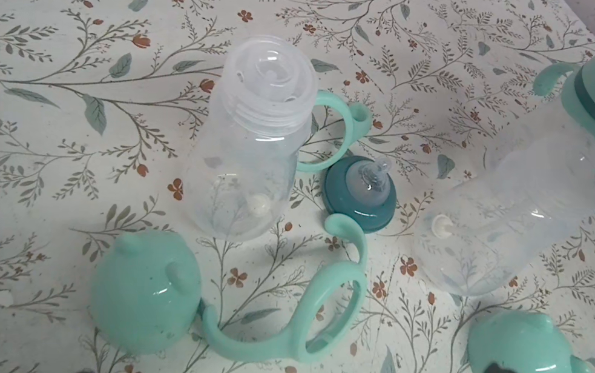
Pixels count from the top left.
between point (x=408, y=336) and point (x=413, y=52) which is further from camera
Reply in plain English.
My answer is point (x=413, y=52).
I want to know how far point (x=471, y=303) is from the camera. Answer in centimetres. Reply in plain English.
Somewhere near 34.0 centimeters.
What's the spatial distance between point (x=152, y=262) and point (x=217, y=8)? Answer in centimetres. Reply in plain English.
Best guess: 27.7 centimeters.
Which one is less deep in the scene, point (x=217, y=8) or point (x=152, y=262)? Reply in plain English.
Closer: point (x=152, y=262)
